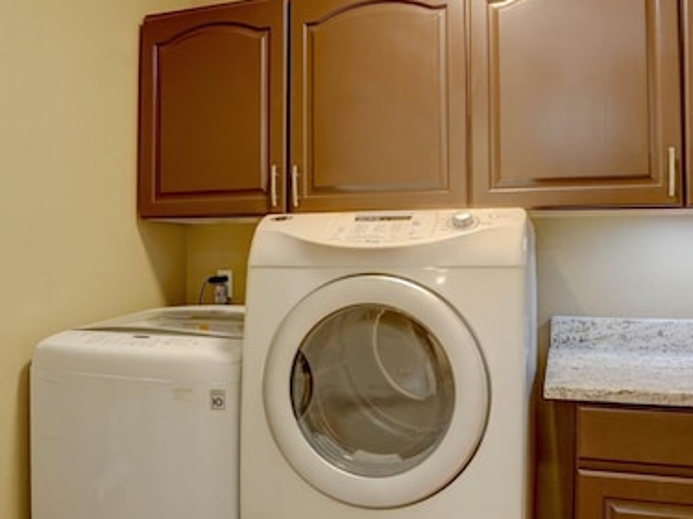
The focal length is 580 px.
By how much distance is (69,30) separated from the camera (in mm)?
1886

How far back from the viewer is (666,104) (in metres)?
1.57

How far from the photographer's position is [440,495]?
1355mm

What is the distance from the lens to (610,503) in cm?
134

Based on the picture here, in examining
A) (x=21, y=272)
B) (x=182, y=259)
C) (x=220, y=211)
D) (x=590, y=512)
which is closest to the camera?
(x=590, y=512)

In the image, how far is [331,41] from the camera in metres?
1.90

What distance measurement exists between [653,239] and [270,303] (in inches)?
52.0

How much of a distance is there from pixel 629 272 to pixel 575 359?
0.43m

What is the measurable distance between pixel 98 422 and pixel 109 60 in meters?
1.22

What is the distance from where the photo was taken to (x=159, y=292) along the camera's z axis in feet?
7.65

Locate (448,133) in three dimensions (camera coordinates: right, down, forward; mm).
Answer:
(317, -389, 1766)

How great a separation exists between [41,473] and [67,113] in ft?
3.55

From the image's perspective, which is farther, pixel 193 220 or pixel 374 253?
pixel 193 220

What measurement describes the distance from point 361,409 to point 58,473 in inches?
34.3

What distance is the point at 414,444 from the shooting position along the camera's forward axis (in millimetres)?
1448

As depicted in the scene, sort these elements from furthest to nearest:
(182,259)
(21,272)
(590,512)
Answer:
(182,259) → (21,272) → (590,512)

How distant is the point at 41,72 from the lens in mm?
1787

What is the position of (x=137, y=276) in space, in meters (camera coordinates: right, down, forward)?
(-0.77, 0.06, 2.20)

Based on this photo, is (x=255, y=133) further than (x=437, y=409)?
Yes

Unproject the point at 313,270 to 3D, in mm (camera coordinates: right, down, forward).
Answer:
(-83, 29, 1509)

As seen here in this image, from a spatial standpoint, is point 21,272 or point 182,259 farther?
point 182,259

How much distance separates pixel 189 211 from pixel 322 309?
0.84 m

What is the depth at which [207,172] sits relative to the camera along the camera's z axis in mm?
2059
